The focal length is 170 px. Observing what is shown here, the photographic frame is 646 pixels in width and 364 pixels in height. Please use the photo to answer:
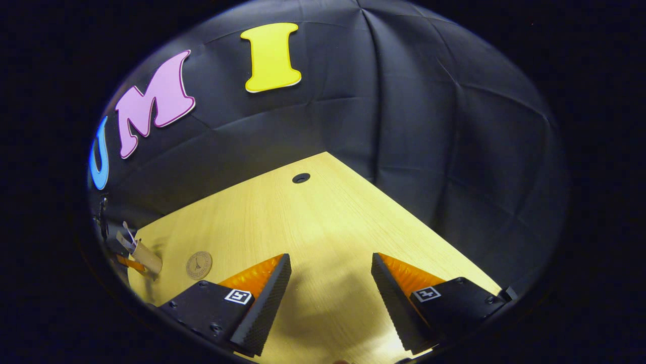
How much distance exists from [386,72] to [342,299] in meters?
0.666

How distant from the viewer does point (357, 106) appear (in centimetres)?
49.6

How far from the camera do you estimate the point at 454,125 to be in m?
0.354

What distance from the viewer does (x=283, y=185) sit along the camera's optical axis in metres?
0.454

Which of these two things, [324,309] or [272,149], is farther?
[272,149]

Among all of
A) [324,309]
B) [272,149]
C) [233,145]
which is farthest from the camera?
[272,149]

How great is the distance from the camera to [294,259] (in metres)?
0.238

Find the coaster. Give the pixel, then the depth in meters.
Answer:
[199,265], 0.222 meters

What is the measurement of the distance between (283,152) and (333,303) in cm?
50.3

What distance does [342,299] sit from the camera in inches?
6.52

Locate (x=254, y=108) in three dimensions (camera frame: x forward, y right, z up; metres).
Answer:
(0.393, -0.204, 0.259)

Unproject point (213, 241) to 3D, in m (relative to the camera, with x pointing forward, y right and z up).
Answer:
(0.288, -0.252, -0.141)

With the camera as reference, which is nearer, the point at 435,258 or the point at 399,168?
the point at 435,258

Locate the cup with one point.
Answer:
(146, 257)

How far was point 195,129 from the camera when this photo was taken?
33.5 cm

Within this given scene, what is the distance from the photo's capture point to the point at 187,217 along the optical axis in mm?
391

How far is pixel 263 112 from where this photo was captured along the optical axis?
41.5 cm

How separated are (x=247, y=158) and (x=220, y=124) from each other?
0.526 ft

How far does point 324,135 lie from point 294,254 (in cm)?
45.1
